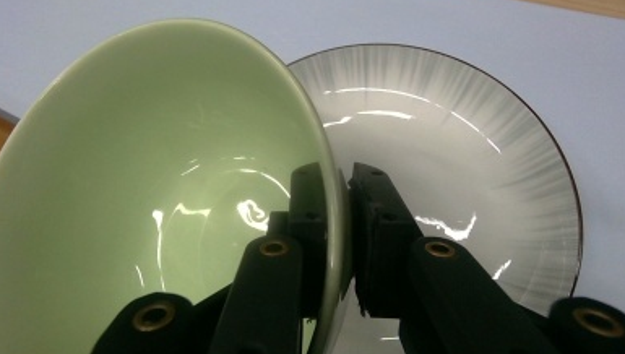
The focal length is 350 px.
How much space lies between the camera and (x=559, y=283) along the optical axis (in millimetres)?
150

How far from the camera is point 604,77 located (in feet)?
0.688

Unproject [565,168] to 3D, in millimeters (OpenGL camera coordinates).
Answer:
(116, 4, -164)

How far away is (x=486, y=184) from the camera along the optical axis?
0.618 ft

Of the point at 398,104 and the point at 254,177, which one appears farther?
the point at 398,104

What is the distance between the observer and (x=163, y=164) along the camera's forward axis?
171mm

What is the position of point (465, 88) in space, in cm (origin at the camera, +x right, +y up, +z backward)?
(8.4, 4.9, -19.5)

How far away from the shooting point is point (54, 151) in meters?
0.142

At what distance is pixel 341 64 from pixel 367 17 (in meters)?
0.070

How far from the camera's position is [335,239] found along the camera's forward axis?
0.076m

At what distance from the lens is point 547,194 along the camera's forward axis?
167 mm

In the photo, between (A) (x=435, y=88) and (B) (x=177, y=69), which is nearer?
(B) (x=177, y=69)

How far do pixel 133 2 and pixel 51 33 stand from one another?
0.260ft

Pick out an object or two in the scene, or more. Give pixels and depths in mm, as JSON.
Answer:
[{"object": "pale green glazed ceramic bowl", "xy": [143, 194], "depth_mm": 172}]

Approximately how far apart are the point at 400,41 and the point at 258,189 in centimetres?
14.8

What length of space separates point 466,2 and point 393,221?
9.19 inches

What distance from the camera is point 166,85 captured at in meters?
0.141

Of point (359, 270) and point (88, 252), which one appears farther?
point (88, 252)
